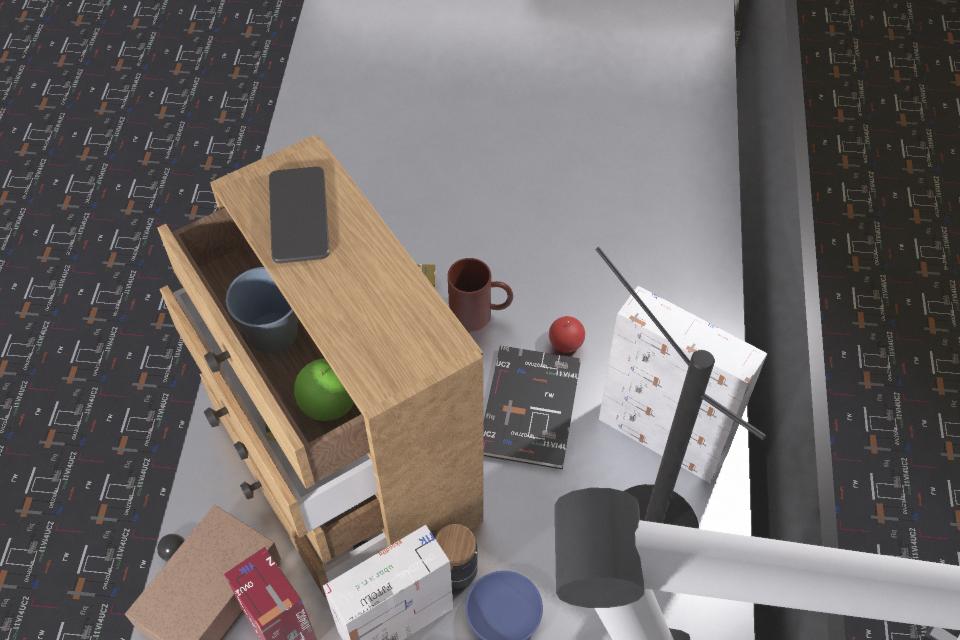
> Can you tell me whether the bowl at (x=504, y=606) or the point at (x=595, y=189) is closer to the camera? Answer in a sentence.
Of the bowl at (x=504, y=606) and the point at (x=595, y=189), the one in front from the camera's view is the bowl at (x=504, y=606).
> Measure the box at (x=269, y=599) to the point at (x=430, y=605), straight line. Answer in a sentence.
The direct distance between the box at (x=269, y=599) and the point at (x=430, y=605) works out to 0.23 m.
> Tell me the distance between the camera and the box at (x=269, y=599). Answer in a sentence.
Measured from the camera, the box at (x=269, y=599) is 1.48 m away.
